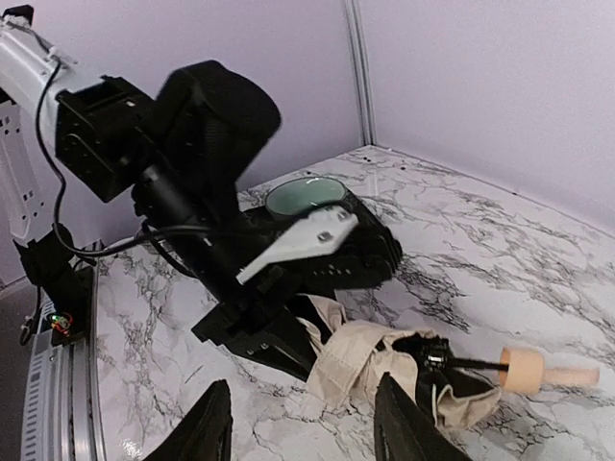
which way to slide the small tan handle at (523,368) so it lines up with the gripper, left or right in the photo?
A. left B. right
A
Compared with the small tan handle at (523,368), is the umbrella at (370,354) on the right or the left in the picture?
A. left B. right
A
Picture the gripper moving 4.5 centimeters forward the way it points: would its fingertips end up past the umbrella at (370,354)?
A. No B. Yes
A
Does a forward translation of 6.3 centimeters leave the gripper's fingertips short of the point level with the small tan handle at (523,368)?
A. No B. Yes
A
